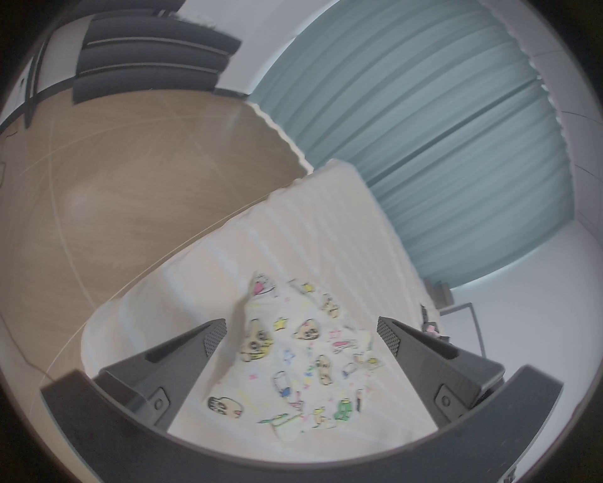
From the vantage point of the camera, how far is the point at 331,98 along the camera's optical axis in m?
1.182

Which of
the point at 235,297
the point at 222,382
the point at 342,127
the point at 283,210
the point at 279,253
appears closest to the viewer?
the point at 222,382

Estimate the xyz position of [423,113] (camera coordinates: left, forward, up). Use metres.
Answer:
(-1.021, 0.928, 1.068)

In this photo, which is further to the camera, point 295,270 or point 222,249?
point 295,270

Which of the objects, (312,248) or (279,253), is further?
(312,248)

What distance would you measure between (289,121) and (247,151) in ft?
2.161

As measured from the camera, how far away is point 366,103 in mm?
1093

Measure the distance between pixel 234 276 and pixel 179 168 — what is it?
2.768 ft

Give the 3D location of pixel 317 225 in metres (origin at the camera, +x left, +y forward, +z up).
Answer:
(-0.049, 0.482, 0.047)

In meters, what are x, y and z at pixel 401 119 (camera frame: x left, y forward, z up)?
(-0.854, 1.038, 1.037)

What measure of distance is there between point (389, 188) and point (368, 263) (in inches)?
43.47

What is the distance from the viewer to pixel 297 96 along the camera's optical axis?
1270 mm

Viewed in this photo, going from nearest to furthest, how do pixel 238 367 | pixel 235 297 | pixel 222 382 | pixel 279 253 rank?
1. pixel 222 382
2. pixel 238 367
3. pixel 235 297
4. pixel 279 253

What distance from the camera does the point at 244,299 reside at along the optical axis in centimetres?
23.2

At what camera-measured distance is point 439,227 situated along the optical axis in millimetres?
1332

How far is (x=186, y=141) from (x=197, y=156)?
154 millimetres

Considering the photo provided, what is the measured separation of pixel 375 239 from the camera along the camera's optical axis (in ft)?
2.801

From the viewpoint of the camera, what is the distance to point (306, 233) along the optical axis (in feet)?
1.405

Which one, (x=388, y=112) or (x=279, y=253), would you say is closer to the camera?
(x=279, y=253)

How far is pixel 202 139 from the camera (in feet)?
2.933

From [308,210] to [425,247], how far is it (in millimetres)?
1676

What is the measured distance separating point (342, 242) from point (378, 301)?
0.265m

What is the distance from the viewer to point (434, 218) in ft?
4.325
